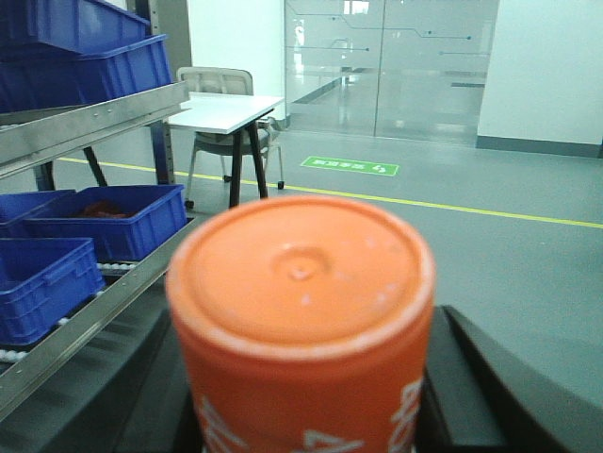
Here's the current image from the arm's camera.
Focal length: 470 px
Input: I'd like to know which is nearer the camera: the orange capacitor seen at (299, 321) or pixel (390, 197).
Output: The orange capacitor seen at (299, 321)
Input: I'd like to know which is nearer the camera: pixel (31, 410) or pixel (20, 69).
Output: Pixel (20, 69)
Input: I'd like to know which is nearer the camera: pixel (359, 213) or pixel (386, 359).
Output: Pixel (386, 359)
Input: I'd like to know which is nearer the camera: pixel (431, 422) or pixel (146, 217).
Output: Pixel (431, 422)
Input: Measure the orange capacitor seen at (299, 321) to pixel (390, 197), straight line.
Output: 333.1 cm
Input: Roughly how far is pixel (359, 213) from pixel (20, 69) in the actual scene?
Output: 128.2 cm
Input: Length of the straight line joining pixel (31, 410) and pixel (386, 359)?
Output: 194.8 cm
